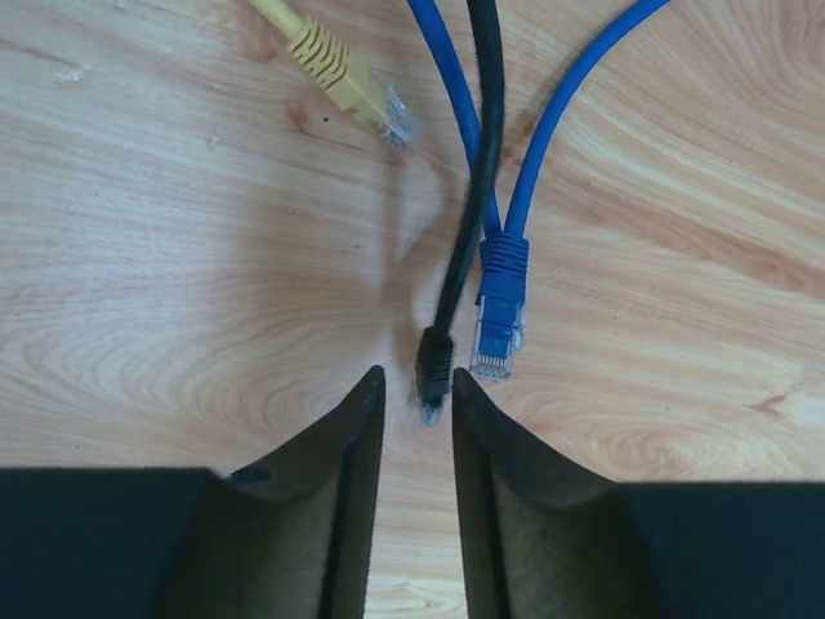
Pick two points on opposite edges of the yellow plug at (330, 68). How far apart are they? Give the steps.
Physical size ≈ 1.2 cm
Endpoints: (316, 82), (348, 52)
Size in the image = √((348 − 316)² + (82 − 52)²) = 44 px
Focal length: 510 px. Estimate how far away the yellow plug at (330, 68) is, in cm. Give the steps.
Depth = focal length × physical size ÷ size in the image = 510 × 1.2 ÷ 44 = 13.9 cm
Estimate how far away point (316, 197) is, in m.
0.159
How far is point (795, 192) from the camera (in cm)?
21.9
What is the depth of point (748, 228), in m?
0.217
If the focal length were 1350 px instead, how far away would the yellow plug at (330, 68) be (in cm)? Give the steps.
Depth = focal length × physical size ÷ size in the image = 1350 × 1.2 ÷ 44 = 36.8 cm
